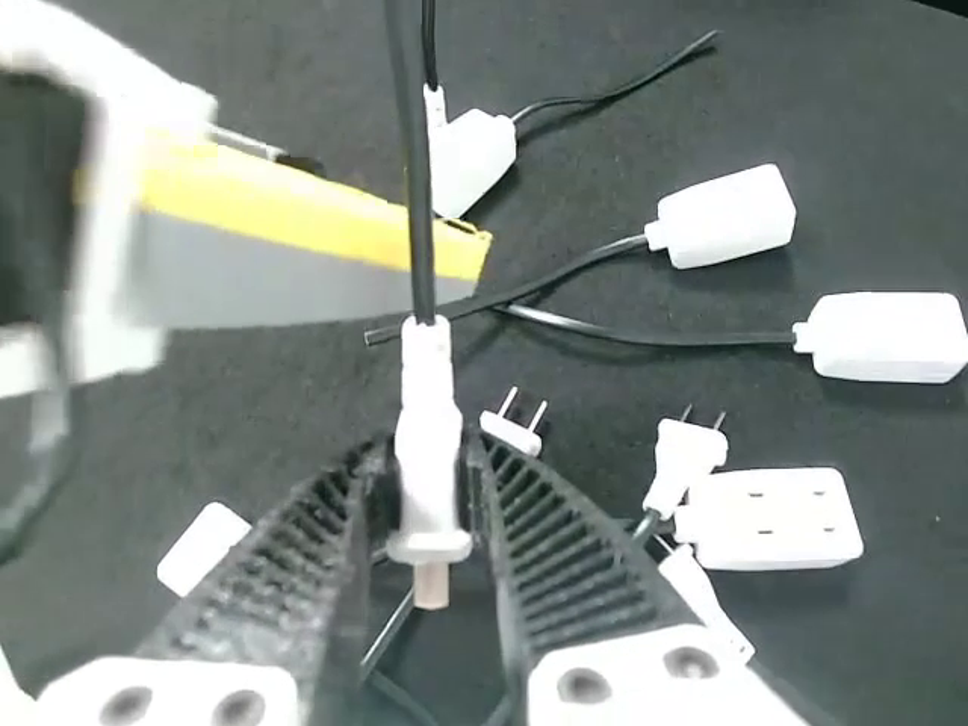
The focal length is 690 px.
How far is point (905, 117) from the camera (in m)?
0.328
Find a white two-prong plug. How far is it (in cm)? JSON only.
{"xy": [427, 439], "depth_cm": 12.2}
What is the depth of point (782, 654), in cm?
21.7
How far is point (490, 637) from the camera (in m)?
0.225
